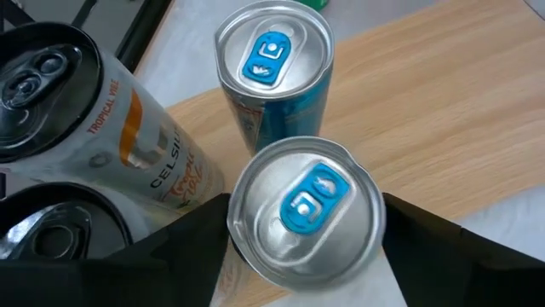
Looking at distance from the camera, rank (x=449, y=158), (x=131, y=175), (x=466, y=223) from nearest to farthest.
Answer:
(x=131, y=175), (x=449, y=158), (x=466, y=223)

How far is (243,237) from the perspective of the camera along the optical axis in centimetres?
8.6

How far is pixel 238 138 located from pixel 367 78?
0.441ft

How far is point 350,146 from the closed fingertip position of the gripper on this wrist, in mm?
143

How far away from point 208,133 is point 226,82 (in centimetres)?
15.1

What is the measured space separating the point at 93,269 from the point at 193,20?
39.1 centimetres

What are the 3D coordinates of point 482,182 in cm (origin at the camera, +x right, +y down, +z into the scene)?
(16.7, 2.1, 22.0)

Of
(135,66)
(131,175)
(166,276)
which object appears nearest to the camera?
(166,276)

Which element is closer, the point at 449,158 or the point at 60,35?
the point at 60,35

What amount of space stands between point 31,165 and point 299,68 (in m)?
0.101

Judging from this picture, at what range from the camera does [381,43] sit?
27.3 centimetres

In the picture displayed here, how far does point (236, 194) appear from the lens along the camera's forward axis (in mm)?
91

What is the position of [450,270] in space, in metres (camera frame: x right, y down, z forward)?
(0.041, 0.027, 0.065)

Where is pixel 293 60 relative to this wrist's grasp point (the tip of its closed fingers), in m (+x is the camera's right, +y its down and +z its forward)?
(-0.003, -0.058, 0.004)

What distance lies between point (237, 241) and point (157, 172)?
66 mm

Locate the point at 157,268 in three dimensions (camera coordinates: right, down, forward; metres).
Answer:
(-0.024, 0.023, 0.055)

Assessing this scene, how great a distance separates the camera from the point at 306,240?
83mm

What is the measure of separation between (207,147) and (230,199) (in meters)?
0.160

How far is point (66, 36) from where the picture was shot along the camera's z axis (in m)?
0.101

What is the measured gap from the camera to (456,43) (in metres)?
0.266

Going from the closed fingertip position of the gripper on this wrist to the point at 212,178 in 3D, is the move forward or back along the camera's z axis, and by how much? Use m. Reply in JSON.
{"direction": "forward", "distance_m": 0.095}

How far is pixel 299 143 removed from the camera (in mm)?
95

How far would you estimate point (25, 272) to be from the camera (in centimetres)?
3.6

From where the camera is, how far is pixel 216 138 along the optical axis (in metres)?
0.253

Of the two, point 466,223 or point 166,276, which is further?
point 466,223

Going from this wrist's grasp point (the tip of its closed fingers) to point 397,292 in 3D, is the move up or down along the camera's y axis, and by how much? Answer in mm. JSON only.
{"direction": "down", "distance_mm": 100}
